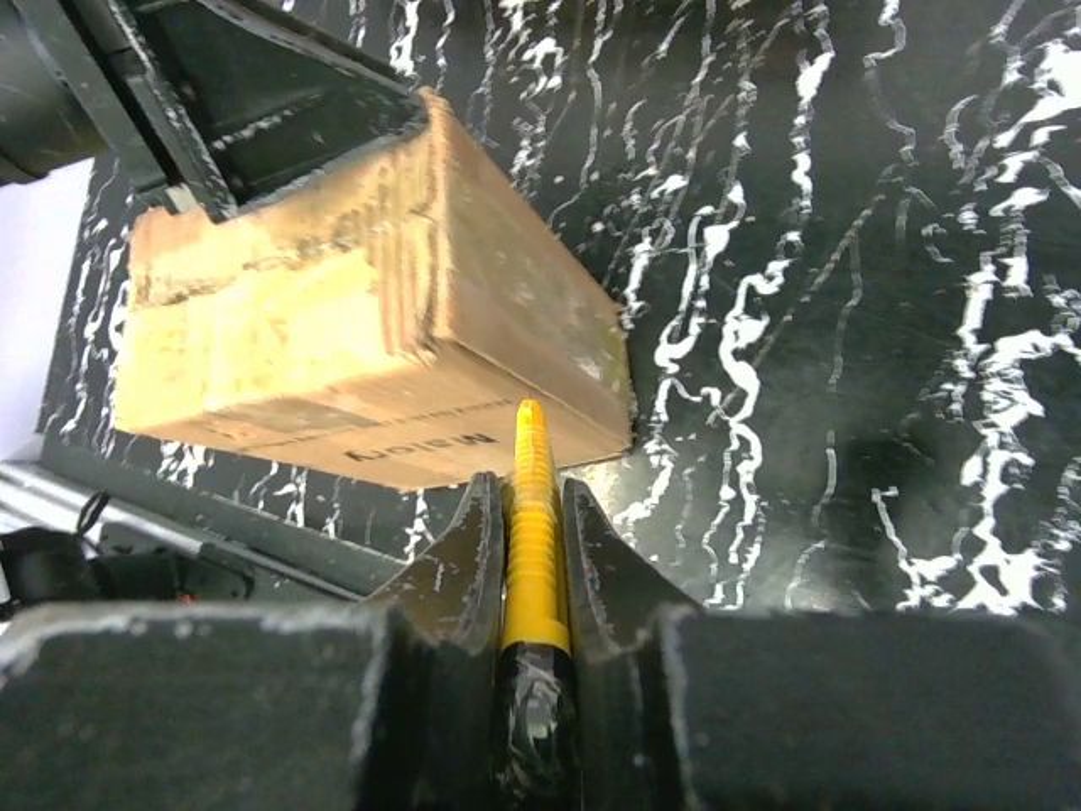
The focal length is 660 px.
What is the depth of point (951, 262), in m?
0.353
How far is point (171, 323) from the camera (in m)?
0.277
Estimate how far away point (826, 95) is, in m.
0.389
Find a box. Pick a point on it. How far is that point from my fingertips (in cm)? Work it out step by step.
Where the fingertips would meet: pixel (539, 499), depth: about 14.9 cm
Box: pixel (362, 328), depth: about 23.3 cm
Ahead = object depth - fingertip depth = 23.3 - 14.9 = 8.4 cm
Right of the fingertips: about -6.3 cm
Down from the fingertips: about -4.9 cm
Total distance = sqrt(ahead^2 + right^2 + down^2) = sqrt(8.4^2 + (-6.3)^2 + (-4.9)^2) = 11.6 cm
